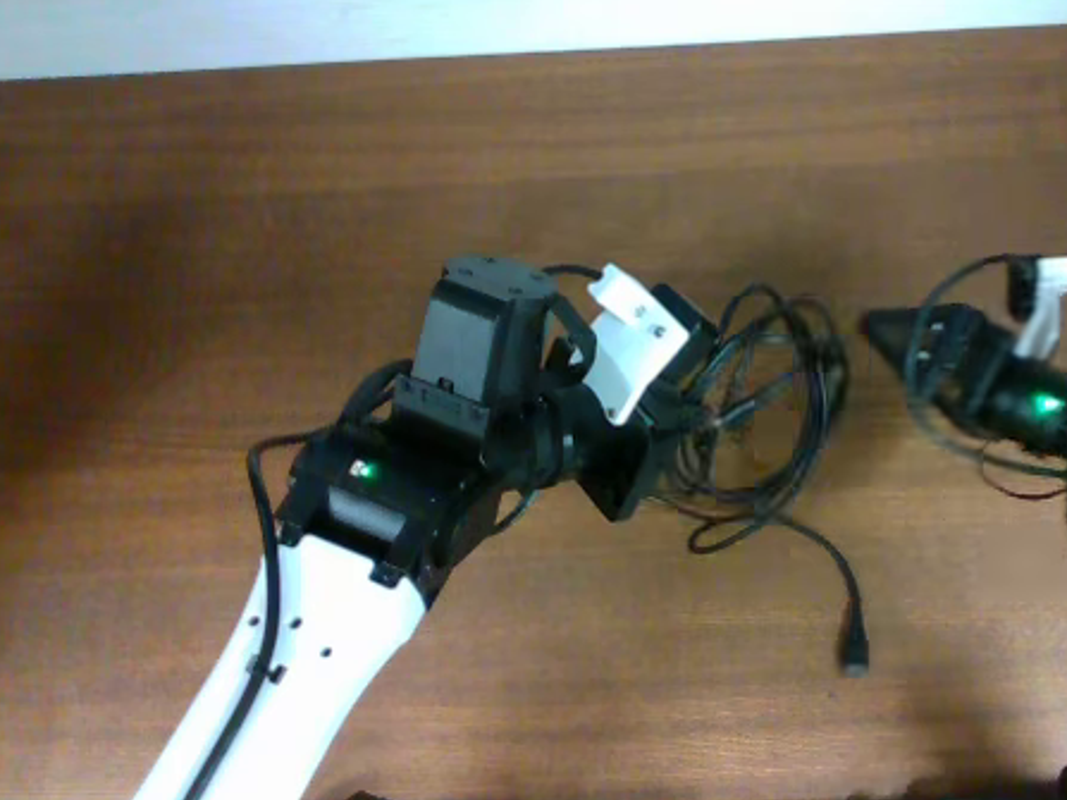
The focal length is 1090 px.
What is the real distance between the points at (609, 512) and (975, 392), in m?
0.263
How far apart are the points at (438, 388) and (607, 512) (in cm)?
14.6
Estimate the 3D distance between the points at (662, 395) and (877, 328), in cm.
19.7
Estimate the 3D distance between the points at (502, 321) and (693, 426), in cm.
21.1
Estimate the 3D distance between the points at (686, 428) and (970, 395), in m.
0.192
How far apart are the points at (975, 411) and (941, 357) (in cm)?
4.3
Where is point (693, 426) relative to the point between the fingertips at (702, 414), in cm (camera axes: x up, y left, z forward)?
-0.8, 0.6, -0.7
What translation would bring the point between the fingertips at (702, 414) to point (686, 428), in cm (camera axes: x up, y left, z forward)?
-0.9, 1.1, -1.3
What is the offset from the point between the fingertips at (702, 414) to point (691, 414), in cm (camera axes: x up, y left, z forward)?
0.0, 0.8, -2.2
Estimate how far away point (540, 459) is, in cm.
58.0
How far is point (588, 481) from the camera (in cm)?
63.6
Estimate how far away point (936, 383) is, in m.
0.718
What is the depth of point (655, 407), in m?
0.618
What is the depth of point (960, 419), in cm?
77.1
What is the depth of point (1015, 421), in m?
0.733
